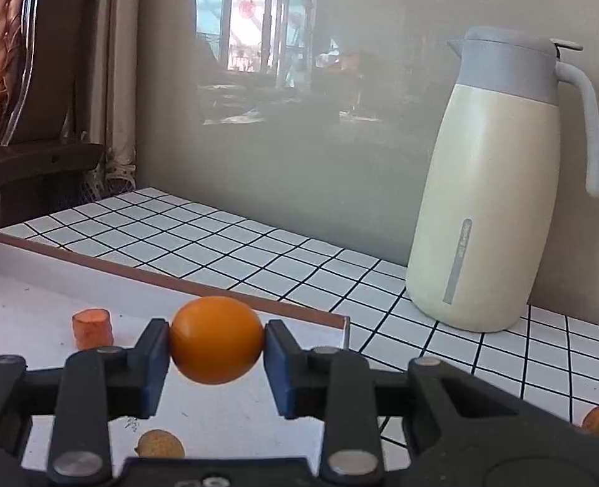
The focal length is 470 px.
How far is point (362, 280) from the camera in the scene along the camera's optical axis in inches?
19.55

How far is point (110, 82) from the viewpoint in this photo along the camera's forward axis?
66.7 centimetres

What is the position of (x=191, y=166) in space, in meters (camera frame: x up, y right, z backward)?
(0.118, -0.165, -0.698)

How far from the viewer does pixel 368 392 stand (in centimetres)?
8.3

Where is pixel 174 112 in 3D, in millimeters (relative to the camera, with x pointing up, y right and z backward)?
(204, -191, -688)

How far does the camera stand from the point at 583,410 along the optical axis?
0.315m

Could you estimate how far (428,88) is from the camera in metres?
0.510

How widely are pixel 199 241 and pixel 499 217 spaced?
0.332 metres

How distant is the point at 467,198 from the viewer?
1.273ft

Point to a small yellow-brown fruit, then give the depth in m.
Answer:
(160, 444), 0.219 m

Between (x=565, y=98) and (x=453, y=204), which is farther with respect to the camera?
(x=565, y=98)

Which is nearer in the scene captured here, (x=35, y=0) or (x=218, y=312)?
(x=218, y=312)

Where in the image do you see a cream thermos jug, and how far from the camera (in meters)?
[492,183], 0.375 meters

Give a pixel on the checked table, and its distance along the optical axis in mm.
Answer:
(542, 390), 340 mm

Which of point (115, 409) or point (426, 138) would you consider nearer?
point (115, 409)

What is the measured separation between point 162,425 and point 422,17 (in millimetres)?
490

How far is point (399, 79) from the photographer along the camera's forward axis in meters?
0.523

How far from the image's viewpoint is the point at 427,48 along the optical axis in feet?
1.628

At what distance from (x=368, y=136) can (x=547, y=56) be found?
0.259 m

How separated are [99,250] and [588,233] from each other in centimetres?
55.0
